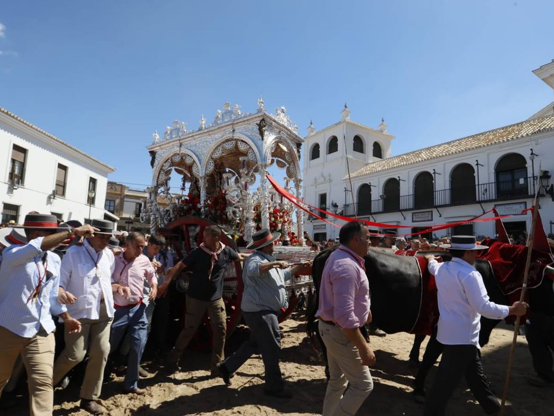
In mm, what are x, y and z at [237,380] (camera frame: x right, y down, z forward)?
(-451, 1971, 3897)

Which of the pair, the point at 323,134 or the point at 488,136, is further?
the point at 323,134

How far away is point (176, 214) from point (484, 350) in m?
6.07

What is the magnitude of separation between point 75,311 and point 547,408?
4.69 meters

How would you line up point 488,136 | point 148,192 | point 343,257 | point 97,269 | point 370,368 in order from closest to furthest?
point 343,257 < point 97,269 < point 370,368 < point 148,192 < point 488,136

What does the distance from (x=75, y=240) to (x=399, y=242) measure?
21.7 feet

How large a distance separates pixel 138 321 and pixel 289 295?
7.01 feet

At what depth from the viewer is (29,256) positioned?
2569 mm

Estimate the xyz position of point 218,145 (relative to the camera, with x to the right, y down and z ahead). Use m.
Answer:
(-1.17, -1.27, 6.99)

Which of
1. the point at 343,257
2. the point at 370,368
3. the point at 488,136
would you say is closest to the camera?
the point at 343,257

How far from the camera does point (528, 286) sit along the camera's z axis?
3.76 meters

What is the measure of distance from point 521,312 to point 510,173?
16.7 m

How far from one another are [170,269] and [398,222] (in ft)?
58.9

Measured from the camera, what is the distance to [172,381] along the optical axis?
390 cm

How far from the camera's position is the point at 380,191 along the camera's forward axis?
21.4m

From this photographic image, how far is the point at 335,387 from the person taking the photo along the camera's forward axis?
256 centimetres

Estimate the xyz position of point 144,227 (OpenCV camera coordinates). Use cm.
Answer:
(-968, 140, 2539)

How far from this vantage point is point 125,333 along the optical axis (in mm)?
3816

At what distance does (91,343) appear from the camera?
3242 millimetres

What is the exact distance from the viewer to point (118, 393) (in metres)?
3.59

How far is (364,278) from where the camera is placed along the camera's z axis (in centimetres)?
243

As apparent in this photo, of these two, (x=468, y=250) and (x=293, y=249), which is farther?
(x=293, y=249)

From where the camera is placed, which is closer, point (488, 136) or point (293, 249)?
point (293, 249)
